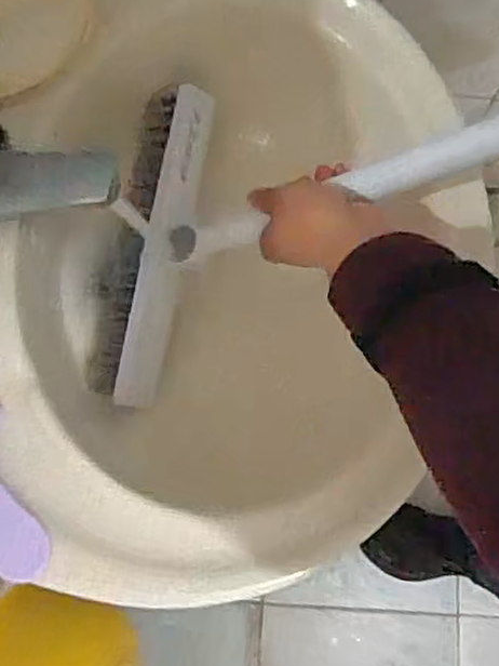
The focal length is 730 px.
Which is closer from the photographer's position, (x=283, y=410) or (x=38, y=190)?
(x=38, y=190)

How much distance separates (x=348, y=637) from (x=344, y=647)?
16 millimetres

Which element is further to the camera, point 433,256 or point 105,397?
point 105,397

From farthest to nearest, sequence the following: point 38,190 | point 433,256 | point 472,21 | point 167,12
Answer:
point 472,21 > point 167,12 > point 38,190 > point 433,256

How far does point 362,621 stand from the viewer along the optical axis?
1162mm

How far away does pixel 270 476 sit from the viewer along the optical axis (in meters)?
0.59

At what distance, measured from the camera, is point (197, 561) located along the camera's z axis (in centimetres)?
45.7

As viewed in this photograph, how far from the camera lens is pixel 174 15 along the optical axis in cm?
55.4

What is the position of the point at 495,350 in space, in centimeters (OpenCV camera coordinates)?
(12.3, 0.8, 36.6)

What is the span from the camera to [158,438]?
58.3 cm

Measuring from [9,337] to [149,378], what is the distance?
0.413ft

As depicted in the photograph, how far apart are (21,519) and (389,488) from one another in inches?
9.26

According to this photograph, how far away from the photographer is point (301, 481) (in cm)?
59.3

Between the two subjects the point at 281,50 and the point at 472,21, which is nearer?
the point at 281,50

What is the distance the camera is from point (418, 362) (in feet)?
1.24

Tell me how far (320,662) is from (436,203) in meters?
0.87

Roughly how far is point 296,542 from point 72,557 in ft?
0.45

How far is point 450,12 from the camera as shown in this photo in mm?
841

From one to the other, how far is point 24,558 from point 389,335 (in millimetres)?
248

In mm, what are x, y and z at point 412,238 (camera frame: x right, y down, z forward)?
(90, -53, 403)

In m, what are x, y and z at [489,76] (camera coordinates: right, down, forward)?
(0.313, -0.336, 0.941)

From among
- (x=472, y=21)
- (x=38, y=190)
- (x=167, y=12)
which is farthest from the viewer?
(x=472, y=21)

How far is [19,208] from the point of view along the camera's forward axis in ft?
1.50
